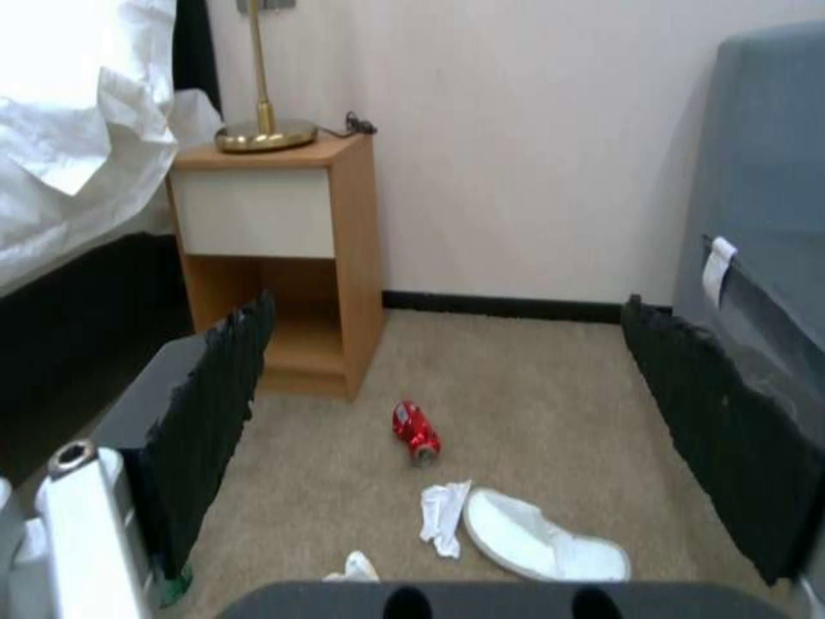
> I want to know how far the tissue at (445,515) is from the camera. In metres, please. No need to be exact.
0.75 m.
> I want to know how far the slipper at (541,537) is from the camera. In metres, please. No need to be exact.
0.68 m.
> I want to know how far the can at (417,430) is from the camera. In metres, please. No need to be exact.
0.87 m.
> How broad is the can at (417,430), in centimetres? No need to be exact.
7 cm.
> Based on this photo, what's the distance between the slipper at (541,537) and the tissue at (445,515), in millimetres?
166 mm.
